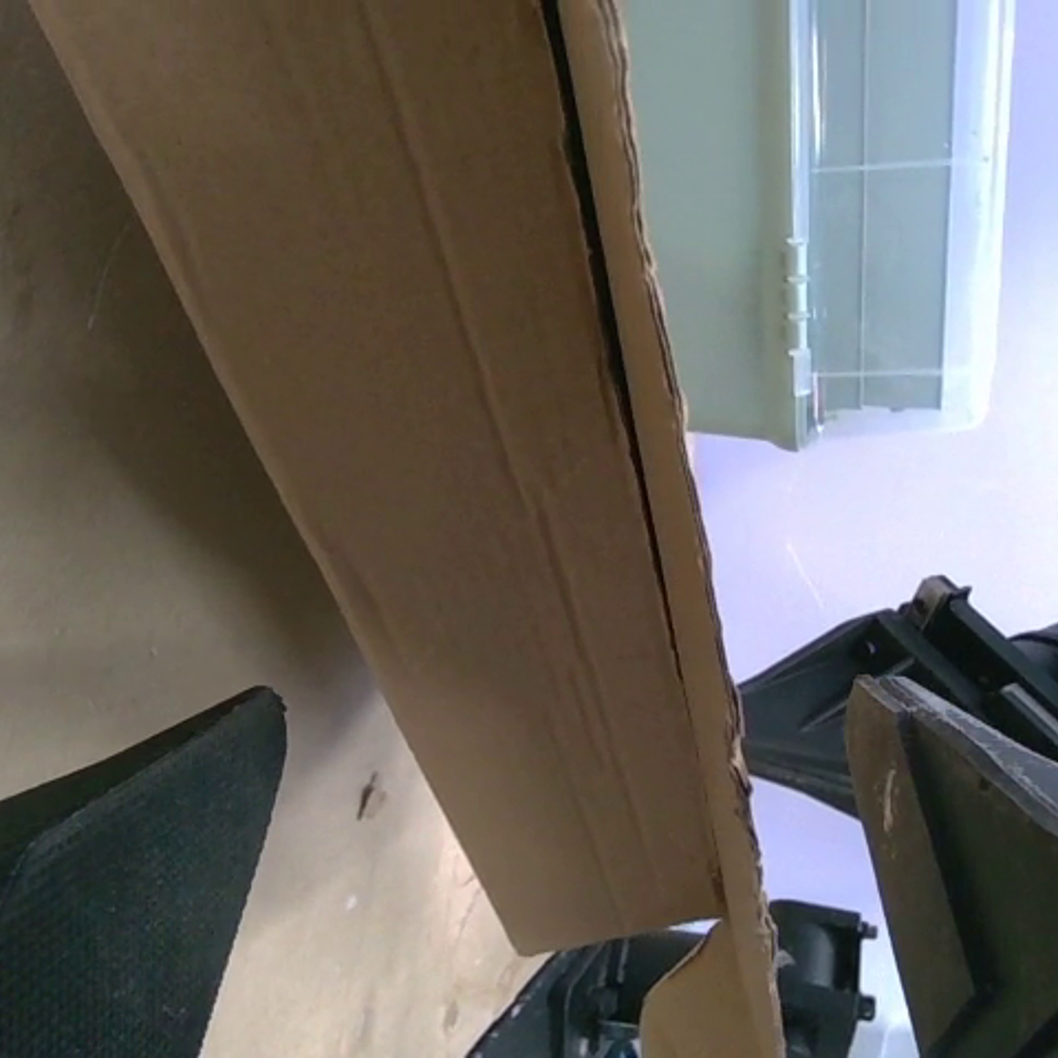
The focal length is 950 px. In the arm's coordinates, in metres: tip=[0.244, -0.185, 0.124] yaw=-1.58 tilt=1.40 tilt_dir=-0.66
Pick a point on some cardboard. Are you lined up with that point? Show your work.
Cardboard: pixel (371, 153)
Spot straight below the gripper: (3, 670)
Offset right in the image ≈ -0.035 m (measured parallel to the ground, though from here the point appears right of the landing spot)
Offset up in the image ≈ 0.073 m
Image right, in the arm's axes = (cos(yaw), sin(yaw)) = (cos(-1.58), sin(-1.58)) = (-0.009, -1.000)
Image up, in the arm's axes = (-sin(yaw), cos(yaw)) = (1.000, -0.009)
Move = offset right × image right + offset up × image up = -0.035 × (-0.009, -1.000) + 0.073 × (1.000, -0.009) = (0.073, 0.034) m
Goal = tip + move = (0.244, -0.185) + (0.073, 0.034) = (0.317, -0.151) m
Distance to move = √(0.073² + 0.034²) = 0.081 m
Lined up (within 0.02 m)? 0.081 ≥ 0.02, so no
